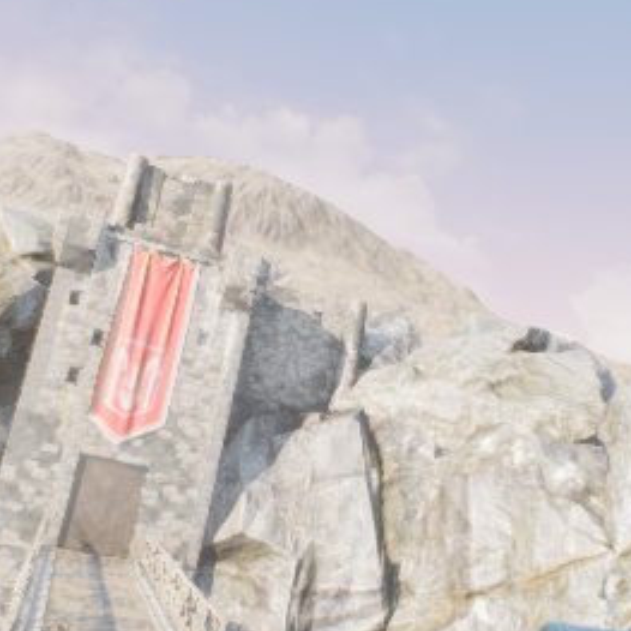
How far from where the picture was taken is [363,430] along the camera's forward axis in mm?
37872

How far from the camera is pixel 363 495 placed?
1392 inches

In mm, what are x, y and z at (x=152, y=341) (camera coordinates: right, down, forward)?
(-7425, 1242, 35014)

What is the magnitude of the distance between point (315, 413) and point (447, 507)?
8408mm

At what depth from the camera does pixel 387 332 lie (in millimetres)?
43613

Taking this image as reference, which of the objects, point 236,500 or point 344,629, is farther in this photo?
point 236,500

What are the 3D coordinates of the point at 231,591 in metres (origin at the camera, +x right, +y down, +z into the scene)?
(-3.72, 12.28, 34.16)

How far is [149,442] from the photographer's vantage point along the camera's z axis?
1353 inches

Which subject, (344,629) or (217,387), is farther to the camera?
(217,387)

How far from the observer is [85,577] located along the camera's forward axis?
86.5 feet

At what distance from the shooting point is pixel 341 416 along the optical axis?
3853cm

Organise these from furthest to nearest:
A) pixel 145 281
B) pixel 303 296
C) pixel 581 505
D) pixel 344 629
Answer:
pixel 303 296
pixel 145 281
pixel 344 629
pixel 581 505

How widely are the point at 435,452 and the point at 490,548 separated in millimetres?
6997

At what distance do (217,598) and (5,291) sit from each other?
669 inches

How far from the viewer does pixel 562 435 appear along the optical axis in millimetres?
35421

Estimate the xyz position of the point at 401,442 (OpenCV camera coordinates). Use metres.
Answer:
(4.24, 6.28, 37.68)

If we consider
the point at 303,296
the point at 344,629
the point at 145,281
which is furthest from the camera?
the point at 303,296

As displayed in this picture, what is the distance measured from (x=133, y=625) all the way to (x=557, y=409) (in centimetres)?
2302

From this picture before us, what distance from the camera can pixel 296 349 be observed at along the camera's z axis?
40206 millimetres

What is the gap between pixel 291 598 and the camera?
108ft

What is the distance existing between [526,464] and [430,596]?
6870mm

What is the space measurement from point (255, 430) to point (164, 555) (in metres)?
12.3

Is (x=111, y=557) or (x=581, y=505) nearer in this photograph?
(x=581, y=505)
